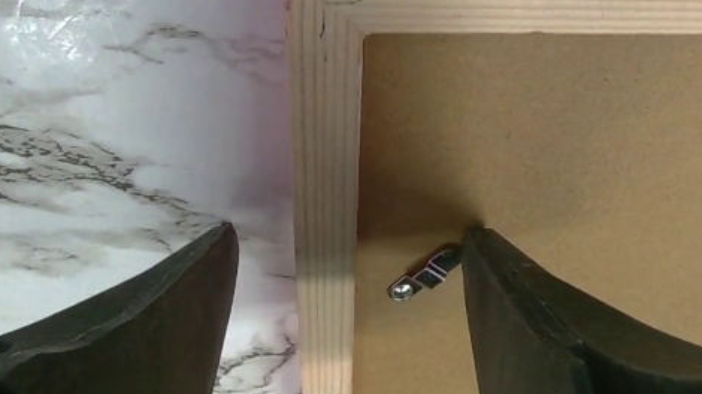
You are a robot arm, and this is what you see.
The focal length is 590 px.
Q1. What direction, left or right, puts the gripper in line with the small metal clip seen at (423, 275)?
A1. right

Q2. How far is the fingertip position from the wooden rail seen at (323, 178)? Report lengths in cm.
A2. about 2.8 centimetres

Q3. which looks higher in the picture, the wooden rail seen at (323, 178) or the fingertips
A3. the wooden rail seen at (323, 178)

